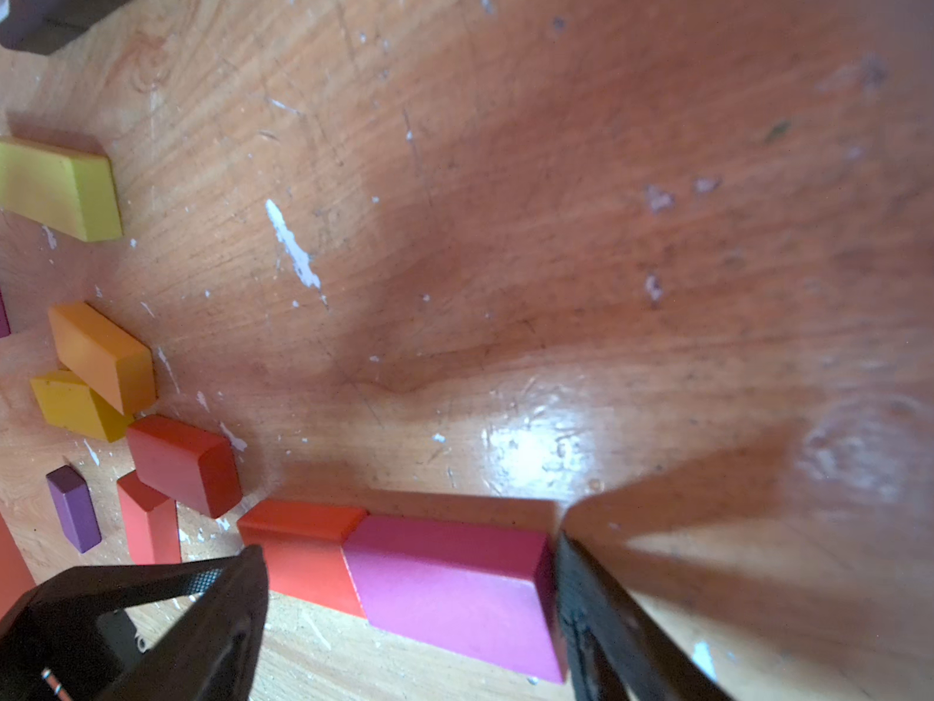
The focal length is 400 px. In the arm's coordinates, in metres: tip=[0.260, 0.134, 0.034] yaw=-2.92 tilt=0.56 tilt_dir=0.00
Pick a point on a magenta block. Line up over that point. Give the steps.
Magenta block: at (454, 590)
Going straight down, the gripper lands at: (438, 532)
Error right in the image ≈ 0.008 m
Error up in the image ≈ -0.008 m
Image right, in the arm's axes = (cos(yaw), sin(yaw)) = (cos(-2.92), sin(-2.92)) = (-0.976, -0.220)
Image up, in the arm's axes = (-sin(yaw), cos(yaw)) = (0.220, -0.976)
Move = error right × image right + error up × image up = 0.008 × (-0.976, -0.220) + (-0.008) × (0.220, -0.976) = (-0.010, 0.006) m
New position = tip + move = (0.260, 0.134) + (-0.010, 0.006) = (0.250, 0.140) m
Length of the move = √((-0.010)² + 0.006²) = 0.012 m
Already lined up (within 0.02 m)? 0.012 < 0.02, so yes
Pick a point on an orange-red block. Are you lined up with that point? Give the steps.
Orange-red block: at (304, 554)
Going straight down, the gripper lands at: (438, 532)
Error right in the image ≈ -0.045 m
Error up in the image ≈ -0.025 m
Image right, in the arm's axes = (cos(yaw), sin(yaw)) = (cos(-2.92), sin(-2.92)) = (-0.976, -0.220)
Image up, in the arm's axes = (-sin(yaw), cos(yaw)) = (0.220, -0.976)
Move = error right × image right + error up × image up = -0.045 × (-0.976, -0.220) + (-0.025) × (0.220, -0.976) = (0.038, 0.034) m
New position = tip + move = (0.260, 0.134) + (0.038, 0.034) = (0.298, 0.168) m
Length of the move = √(0.038² + 0.034²) = 0.051 m
Lined up (within 0.02 m)? 0.051 ≥ 0.02, so no
